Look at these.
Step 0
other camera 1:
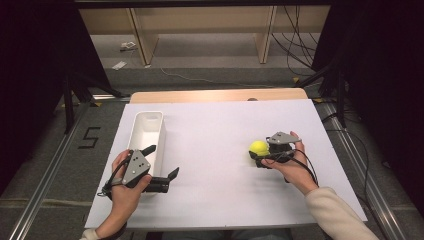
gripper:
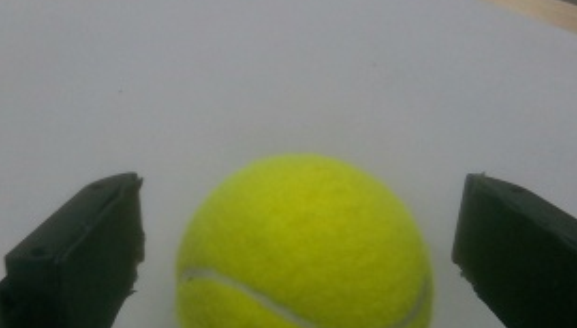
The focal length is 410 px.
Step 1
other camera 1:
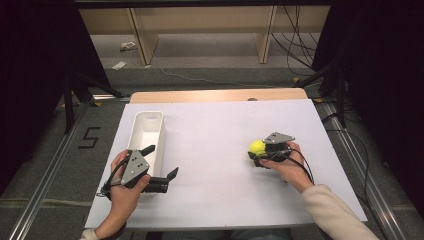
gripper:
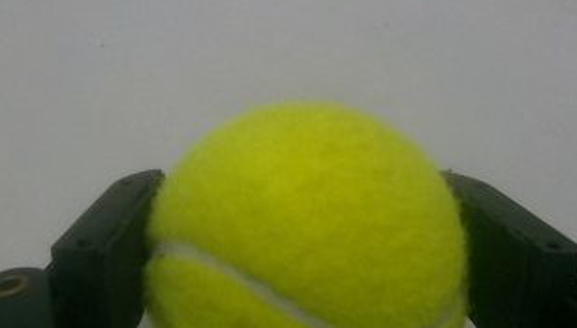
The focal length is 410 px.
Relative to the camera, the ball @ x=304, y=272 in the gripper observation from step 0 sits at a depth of 85 millimeters.
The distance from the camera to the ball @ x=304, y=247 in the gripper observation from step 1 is 65 millimeters.
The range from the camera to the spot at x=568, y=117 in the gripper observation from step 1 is 192 millimeters.
